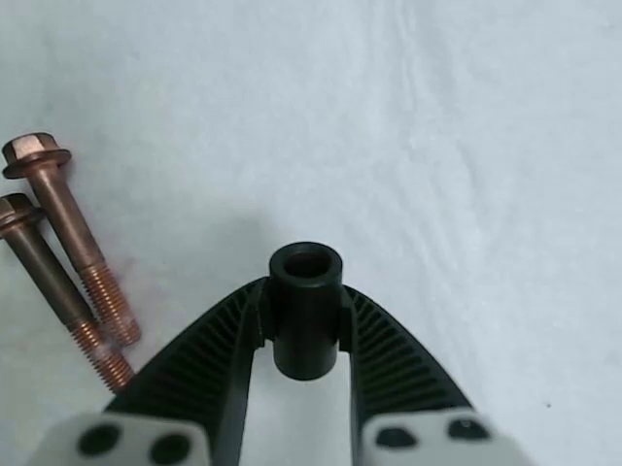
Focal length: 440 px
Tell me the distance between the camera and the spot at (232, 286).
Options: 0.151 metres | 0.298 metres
0.151 metres

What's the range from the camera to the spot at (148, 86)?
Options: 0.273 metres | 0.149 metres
0.149 metres

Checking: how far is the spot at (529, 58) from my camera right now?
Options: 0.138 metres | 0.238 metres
0.138 metres

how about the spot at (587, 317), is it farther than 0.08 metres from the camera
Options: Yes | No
Yes

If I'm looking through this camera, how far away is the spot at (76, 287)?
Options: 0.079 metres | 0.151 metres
0.151 metres

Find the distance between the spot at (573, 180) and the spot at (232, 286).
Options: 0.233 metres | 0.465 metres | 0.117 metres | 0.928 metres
0.117 metres

